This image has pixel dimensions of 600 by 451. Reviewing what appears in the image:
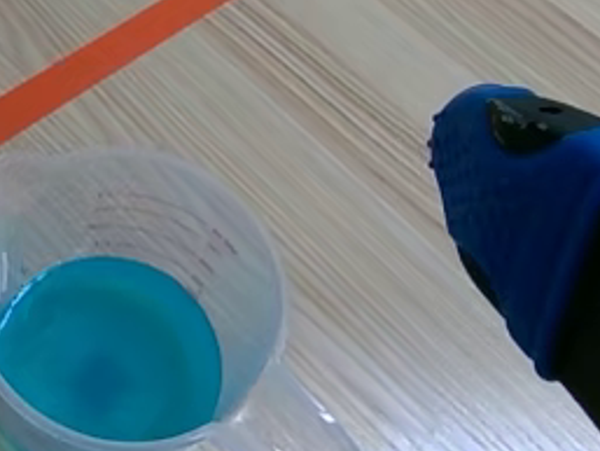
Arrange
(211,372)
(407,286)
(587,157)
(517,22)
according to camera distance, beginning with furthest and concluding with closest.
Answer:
(517,22) > (407,286) > (211,372) > (587,157)

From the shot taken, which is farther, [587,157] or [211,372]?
[211,372]

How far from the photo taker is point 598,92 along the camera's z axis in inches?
18.66

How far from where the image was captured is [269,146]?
0.405 m

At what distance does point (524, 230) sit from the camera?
0.102 meters

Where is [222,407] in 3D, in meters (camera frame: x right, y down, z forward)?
(-0.025, 0.057, 0.296)

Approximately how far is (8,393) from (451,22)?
30.8cm

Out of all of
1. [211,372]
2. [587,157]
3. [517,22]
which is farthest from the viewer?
[517,22]

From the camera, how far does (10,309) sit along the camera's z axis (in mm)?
299

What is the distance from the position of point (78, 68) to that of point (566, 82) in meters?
0.241

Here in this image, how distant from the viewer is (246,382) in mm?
284

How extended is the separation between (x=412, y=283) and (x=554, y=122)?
296 mm

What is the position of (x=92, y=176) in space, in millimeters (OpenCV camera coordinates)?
(-65, -15, 285)

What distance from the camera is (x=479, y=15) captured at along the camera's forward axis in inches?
18.90

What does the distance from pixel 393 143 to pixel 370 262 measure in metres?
0.064

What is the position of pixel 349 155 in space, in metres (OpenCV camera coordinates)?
(0.021, -0.031, 0.413)

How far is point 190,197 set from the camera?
284 mm

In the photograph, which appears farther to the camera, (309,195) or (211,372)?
(309,195)

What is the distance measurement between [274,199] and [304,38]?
95mm

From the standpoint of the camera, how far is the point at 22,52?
393 millimetres

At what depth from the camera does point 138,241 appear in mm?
298

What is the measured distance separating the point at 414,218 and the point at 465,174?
297 mm
